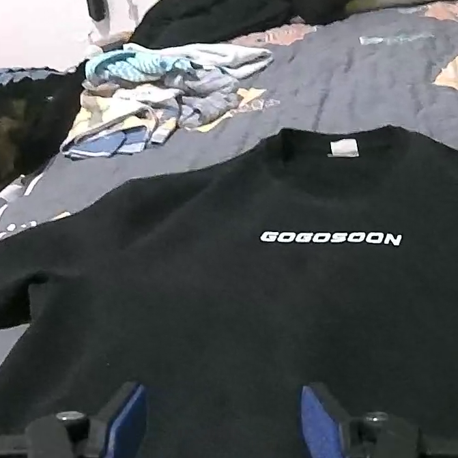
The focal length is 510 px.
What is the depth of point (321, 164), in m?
0.606
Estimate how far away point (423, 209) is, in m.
0.462
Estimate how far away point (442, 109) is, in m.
0.685
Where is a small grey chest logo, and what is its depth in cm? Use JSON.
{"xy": [391, 239], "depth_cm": 43.8}
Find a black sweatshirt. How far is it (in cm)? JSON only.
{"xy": [448, 288], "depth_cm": 37.2}
